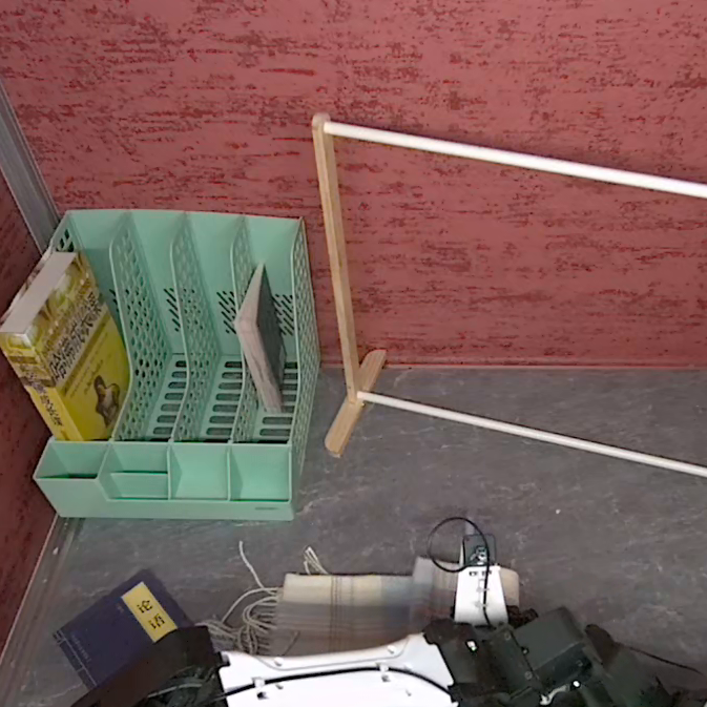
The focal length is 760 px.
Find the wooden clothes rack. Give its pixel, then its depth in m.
(362, 368), 1.225 m
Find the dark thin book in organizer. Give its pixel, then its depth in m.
(257, 327), 1.031 m
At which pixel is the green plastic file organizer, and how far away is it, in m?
(183, 448), 1.046 m
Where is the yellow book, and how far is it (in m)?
(60, 336), 0.957 m
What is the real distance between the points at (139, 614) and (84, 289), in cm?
43.0
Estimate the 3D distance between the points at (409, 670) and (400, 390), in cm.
70.0
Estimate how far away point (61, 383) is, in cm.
96.1
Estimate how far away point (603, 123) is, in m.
0.946
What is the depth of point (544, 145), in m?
0.969
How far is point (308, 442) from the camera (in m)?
1.142
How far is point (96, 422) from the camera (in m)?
1.059
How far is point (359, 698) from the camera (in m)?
0.516
